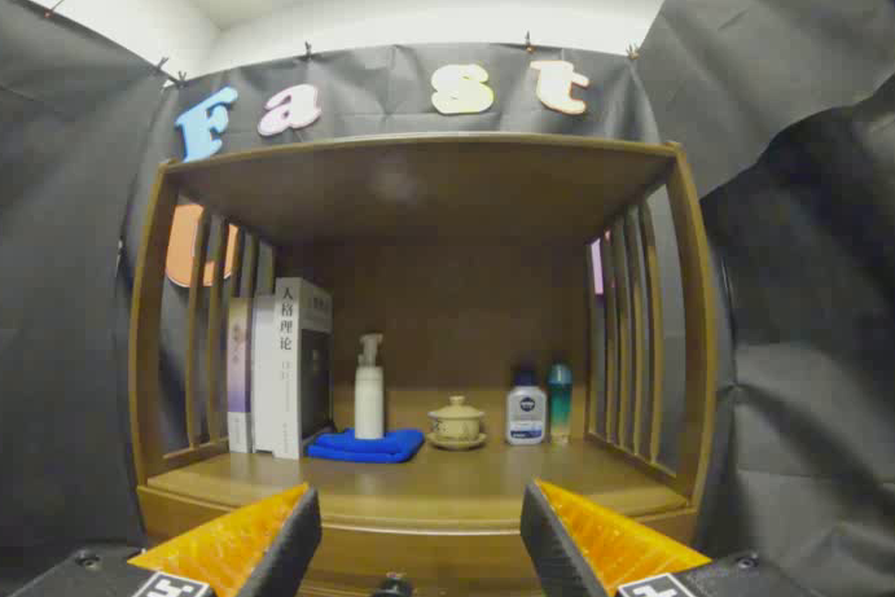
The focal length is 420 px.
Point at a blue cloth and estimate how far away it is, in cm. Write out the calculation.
Pixel: (391, 450)
Endpoints: (308, 446), (420, 446)
Apparent size = 420 − 308 = 112 px
Actual size ≈ 15.1 cm
Depth = focal length × actual size ÷ apparent size = 420 × 15.1 ÷ 112 = 56.6 cm
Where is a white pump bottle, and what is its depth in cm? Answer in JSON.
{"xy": [368, 374], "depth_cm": 62.8}
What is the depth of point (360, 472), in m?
0.467
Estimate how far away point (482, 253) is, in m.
0.680
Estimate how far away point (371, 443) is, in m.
0.522
